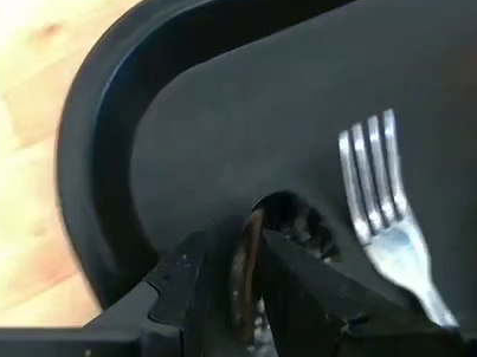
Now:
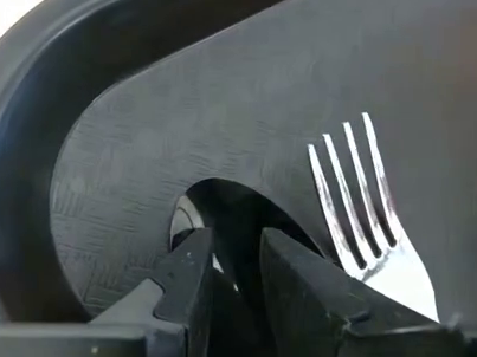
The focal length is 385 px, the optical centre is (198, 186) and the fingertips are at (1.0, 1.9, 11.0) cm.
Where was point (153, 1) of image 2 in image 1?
[222, 7]
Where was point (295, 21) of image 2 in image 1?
[334, 30]
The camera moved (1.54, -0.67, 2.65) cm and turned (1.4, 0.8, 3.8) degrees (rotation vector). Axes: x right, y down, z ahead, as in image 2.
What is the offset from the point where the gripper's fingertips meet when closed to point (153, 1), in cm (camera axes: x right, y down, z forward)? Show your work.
In image 1: (222, 7)
Lens distortion: small
With the camera's turn undone = (222, 7) rotated by (-1.4, -0.8, -3.8) degrees = (205, 17)
Parallax in x = 205 - 153 = 52 px
Pixels from centre = 205 - 198 = 7 px
Depth = (focal length × move right - pixels from centre × move ahead) / parallax = (385 × 1.54 - 7 × 2.65) / 52 = (592.9 - 18.55) / 52 = 574.35 / 52 = 11.0 cm
Right of the camera = (x - centre x) × depth / focal length = (153 - 198) × 11.0 / 385 = -1.3 cm
Down from the camera = (y - centre y) × depth / focal length = (1 - 186) × 11.0 / 385 = -5.3 cm
Offset = (right, down, depth) - fingertips = (-1.3, -5.3, 11.0) - (1.0, 1.9, 11.0) = (-2.3, -7.2, 0.0) cm
Is that point where the fingertips would close? no
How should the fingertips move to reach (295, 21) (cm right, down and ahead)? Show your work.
In image 1: (334, 30)
Lens distortion: small
With the camera's turn undone = (334, 30) rotated by (-1.4, -0.8, -3.8) degrees = (317, 33)
Parallax in x = 317 - 295 = 22 px
Pixels from centre = 317 - 198 = 119 px
Depth = (focal length × move right - pixels from centre × move ahead) / parallax = (385 × 1.54 - 119 × 2.65) / 22 = (592.9 - 315.35) / 22 = 277.55 / 22 = 12.6 cm
Right of the camera = (x - centre x) × depth / focal length = (295 - 198) × 12.6 / 385 = 3.2 cm
Down from the camera = (y - centre y) × depth / focal length = (21 - 186) × 12.6 / 385 = -5.4 cm
Offset = (right, down, depth) - fingertips = (3.2, -5.4, 12.6) - (1.0, 1.9, 11.0) = (2.2, -7.3, 1.6) cm
Is that point where the fingertips would close? no
